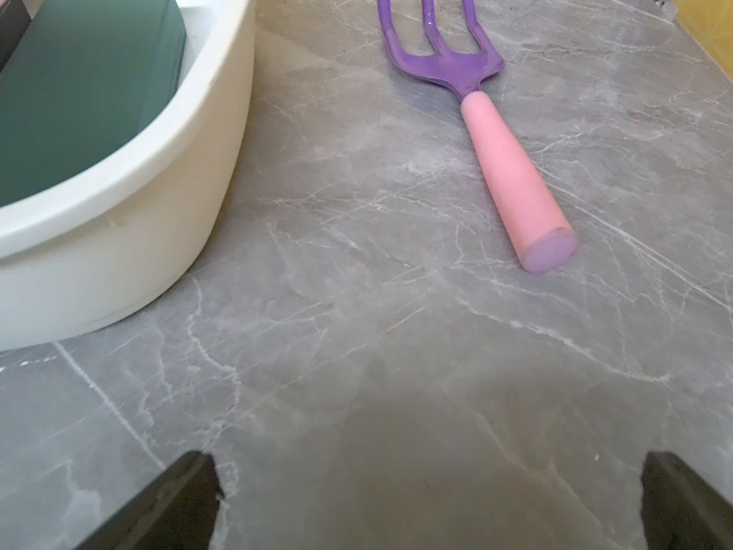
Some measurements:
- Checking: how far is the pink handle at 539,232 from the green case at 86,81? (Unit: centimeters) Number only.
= 22.3
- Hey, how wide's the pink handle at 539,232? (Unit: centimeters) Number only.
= 2.3
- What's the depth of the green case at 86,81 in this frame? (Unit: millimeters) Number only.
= 219
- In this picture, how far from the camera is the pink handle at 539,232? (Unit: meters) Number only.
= 0.191
